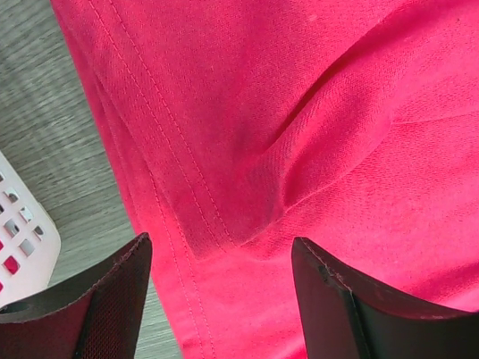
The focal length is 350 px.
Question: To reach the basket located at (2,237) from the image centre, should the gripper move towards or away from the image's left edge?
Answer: towards

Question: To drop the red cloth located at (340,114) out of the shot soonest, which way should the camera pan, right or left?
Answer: left

